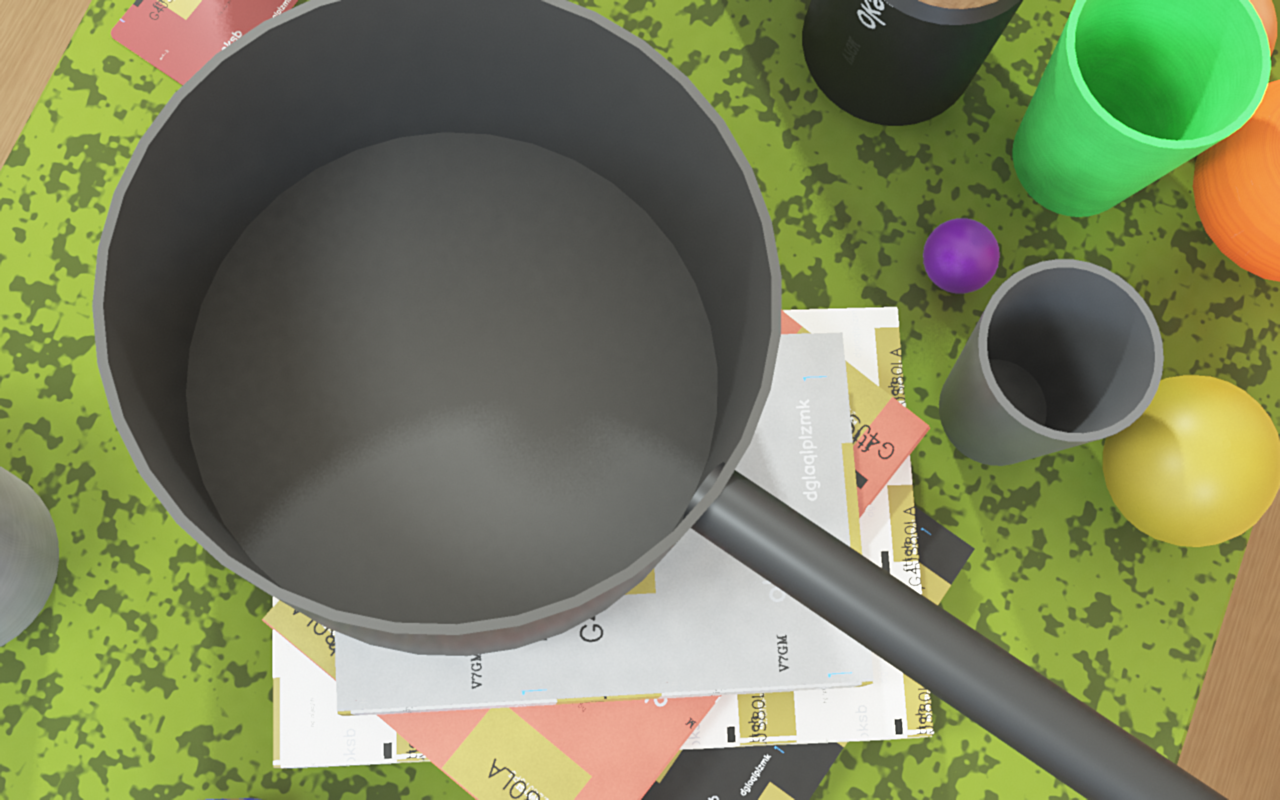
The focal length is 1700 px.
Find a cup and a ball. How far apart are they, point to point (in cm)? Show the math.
Cup: pixel (1144, 88), depth ≈ 69.6 cm
Ball: pixel (961, 255), depth ≈ 67.7 cm
Offset in the image plane ≈ 10.5 cm
Depth offset = 69.6 − 67.7 = 1.9 cm
Distance = √(offset in the image plane² + depth offset²) = √(10.5² + 1.9²) = 10.7 cm
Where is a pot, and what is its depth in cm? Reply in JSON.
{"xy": [489, 349], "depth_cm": 60.7}
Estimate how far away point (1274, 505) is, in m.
1.38
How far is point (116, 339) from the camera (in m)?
0.50
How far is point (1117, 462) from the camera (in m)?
0.65
